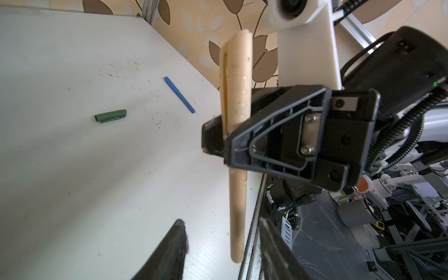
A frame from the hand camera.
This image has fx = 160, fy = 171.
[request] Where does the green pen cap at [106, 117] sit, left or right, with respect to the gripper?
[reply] Left
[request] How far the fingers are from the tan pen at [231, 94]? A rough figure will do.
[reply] Approx. 7 centimeters
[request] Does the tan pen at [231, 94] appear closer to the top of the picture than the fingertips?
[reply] Yes
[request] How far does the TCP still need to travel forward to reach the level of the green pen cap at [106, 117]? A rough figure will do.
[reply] Approx. 24 centimeters
